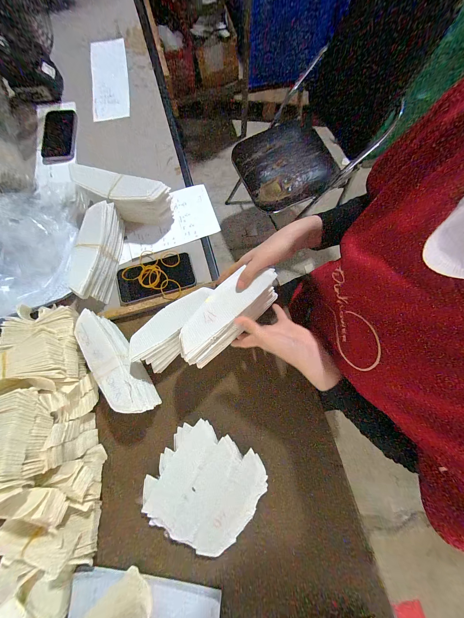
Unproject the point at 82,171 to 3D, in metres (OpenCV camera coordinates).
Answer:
(-0.293, -0.269, 0.419)

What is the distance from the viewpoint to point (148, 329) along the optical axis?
36.6 cm

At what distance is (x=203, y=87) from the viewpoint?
3.698 feet

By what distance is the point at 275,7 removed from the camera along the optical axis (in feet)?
3.180

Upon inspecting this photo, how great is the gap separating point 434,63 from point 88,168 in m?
1.411

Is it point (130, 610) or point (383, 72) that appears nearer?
point (130, 610)

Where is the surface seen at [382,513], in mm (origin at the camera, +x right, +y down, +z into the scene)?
(637, 864, 904)

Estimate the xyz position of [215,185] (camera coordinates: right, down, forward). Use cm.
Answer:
(-10.1, -76.1, 131.8)

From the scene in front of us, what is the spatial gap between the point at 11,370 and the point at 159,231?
35.3 cm

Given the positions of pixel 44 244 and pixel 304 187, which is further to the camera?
pixel 304 187

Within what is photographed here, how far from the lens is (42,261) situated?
45.4cm

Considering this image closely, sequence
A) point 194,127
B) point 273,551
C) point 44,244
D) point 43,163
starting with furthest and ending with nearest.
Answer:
point 194,127, point 43,163, point 44,244, point 273,551

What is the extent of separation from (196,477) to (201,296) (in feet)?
1.032

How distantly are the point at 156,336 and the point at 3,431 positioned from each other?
222 mm

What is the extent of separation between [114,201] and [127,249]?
9.5 cm

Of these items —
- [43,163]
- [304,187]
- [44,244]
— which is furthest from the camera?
[304,187]

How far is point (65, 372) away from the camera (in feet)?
1.137

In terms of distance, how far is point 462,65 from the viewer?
0.903 metres

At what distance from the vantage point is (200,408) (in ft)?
1.328

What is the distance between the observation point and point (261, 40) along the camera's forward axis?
1073 mm

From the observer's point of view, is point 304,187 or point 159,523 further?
point 304,187

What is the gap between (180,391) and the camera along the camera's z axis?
1.371ft

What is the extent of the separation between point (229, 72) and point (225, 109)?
0.172 m
